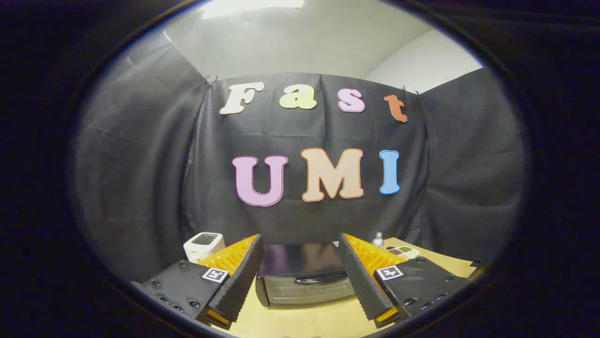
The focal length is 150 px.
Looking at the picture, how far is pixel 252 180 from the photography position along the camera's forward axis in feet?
2.566

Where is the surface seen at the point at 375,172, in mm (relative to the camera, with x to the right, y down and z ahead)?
(430, -22, 839)

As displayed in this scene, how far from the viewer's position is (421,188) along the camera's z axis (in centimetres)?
86.0

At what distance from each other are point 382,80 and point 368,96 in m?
1.011

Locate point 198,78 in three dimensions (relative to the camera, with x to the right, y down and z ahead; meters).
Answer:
(-0.753, -0.800, 0.682)

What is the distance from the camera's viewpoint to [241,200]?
30.05 inches

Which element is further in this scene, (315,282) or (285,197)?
(285,197)

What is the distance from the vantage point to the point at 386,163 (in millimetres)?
848

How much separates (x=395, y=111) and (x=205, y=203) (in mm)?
1453

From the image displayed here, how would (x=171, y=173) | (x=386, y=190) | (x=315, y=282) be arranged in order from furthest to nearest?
(x=386, y=190), (x=171, y=173), (x=315, y=282)

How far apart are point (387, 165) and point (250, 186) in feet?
2.667

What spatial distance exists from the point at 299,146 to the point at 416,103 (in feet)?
3.829

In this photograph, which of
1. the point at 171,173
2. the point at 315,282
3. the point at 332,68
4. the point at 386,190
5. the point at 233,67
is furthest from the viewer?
the point at 332,68

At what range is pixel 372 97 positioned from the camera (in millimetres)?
891

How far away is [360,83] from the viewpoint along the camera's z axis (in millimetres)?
897

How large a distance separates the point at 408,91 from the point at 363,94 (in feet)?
2.307

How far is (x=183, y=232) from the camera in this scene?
65.5cm

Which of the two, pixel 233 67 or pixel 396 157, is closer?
pixel 396 157

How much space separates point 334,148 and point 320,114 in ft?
0.820

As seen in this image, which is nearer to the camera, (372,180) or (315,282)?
(315,282)

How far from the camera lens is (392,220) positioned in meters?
0.816

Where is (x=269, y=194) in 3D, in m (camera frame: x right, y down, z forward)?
(-0.173, 0.112, 0.778)

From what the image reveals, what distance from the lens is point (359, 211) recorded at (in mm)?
809
